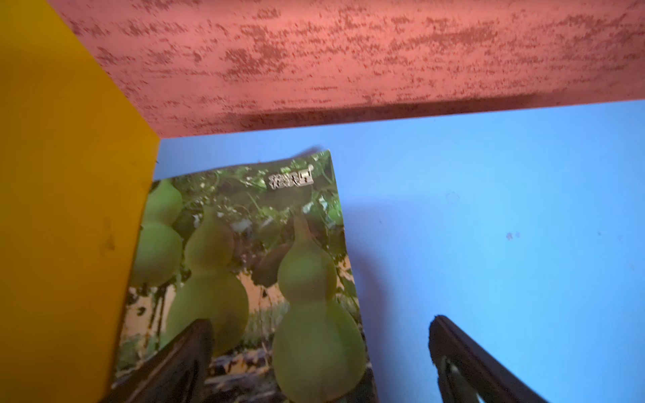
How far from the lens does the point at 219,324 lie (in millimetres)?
106

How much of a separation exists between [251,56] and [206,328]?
0.258m

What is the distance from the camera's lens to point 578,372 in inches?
4.25

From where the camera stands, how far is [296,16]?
0.225 metres

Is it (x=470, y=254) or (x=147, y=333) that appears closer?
(x=147, y=333)

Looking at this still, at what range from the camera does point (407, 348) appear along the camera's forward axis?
109mm

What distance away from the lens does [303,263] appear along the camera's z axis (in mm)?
119

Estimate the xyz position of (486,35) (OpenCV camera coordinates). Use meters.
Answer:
(0.196, -0.181, 0.266)

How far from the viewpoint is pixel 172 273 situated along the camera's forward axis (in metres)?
0.116

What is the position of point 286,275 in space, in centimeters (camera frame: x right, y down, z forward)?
(-1.7, 3.6, 11.6)

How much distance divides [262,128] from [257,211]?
0.816 feet

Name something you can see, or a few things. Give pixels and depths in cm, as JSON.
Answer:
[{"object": "seed bag", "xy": [244, 279], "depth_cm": 11.5}, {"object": "yellow side panel", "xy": [69, 209], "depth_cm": 9.0}]

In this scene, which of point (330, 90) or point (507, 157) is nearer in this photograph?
point (507, 157)

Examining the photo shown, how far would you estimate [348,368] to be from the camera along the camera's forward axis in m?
0.102

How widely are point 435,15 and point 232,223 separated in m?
0.283

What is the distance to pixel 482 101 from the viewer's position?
1.172ft

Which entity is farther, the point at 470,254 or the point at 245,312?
the point at 470,254

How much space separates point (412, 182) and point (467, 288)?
6.4cm
